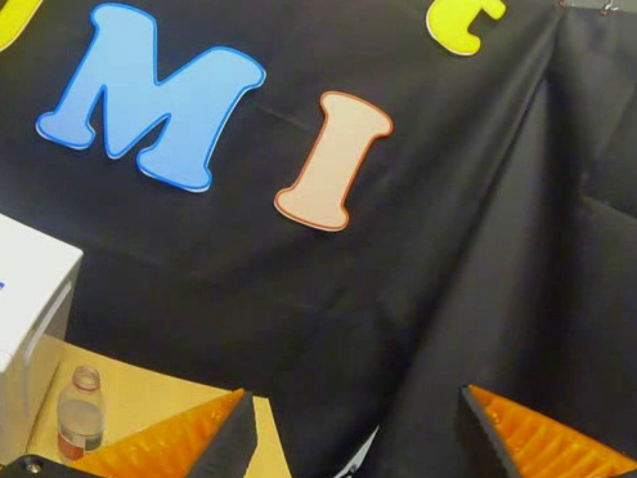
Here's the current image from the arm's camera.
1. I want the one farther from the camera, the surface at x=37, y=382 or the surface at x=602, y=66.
The surface at x=602, y=66.
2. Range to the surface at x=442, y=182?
Roughly 84.2 centimeters.
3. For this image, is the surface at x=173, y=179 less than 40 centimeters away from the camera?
No.
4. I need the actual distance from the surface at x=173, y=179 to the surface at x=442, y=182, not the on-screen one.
Roughly 54.0 centimeters.
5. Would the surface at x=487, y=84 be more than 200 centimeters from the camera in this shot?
No.
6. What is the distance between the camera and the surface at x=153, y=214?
Roughly 67.2 centimeters.
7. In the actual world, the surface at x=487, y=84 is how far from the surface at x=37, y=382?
Roughly 103.6 centimeters.
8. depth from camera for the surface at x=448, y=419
Roughly 65.0 centimeters.
